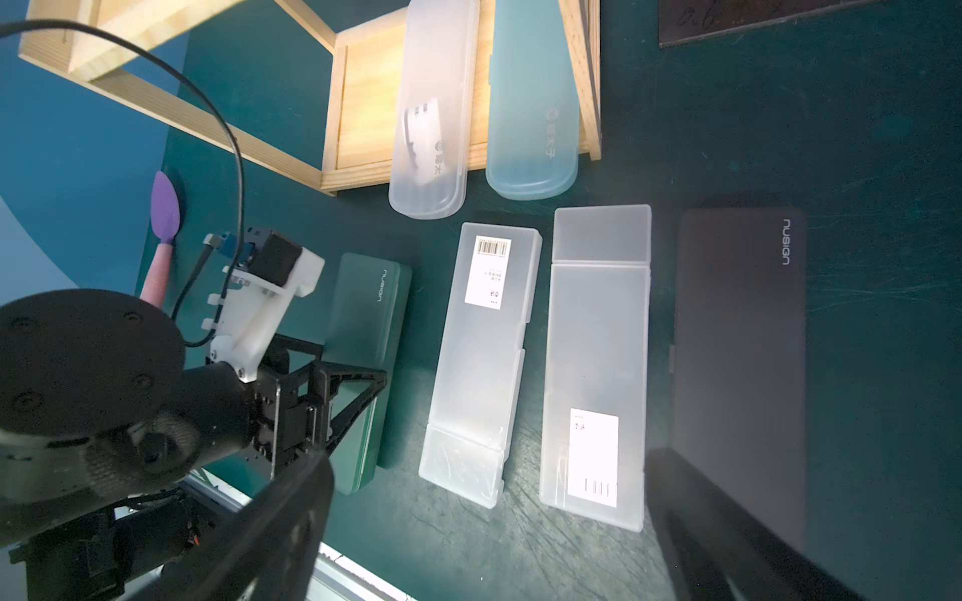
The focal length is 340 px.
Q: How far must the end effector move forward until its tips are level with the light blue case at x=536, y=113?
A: 24.1 cm from the fingertips.
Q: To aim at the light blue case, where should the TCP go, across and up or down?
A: Needs 4.3 cm right and 8.4 cm up to point at the light blue case.
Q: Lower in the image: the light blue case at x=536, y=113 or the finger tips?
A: In the image, the finger tips appear lower than the light blue case at x=536, y=113.
